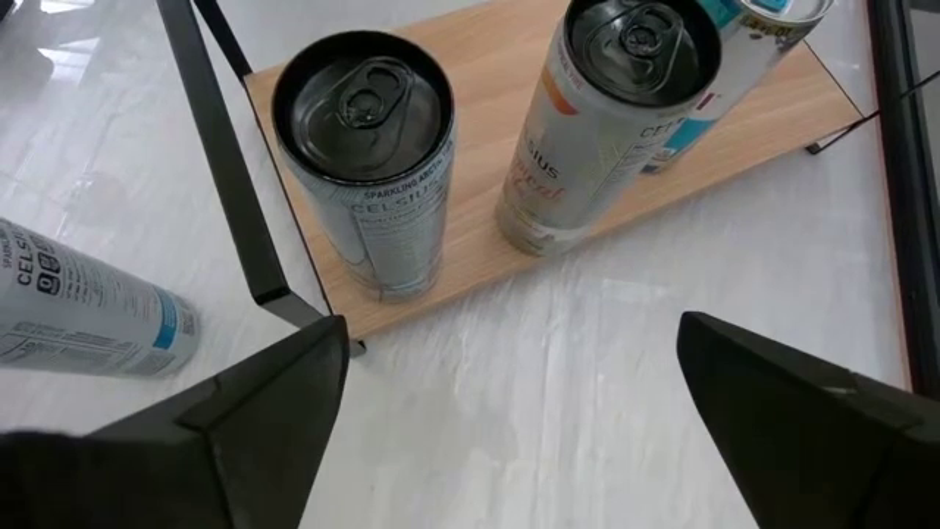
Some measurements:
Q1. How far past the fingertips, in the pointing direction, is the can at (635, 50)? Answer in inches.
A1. 3.1in

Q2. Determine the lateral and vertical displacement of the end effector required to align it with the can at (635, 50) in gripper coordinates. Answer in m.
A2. right 0.045m / up 0.067m

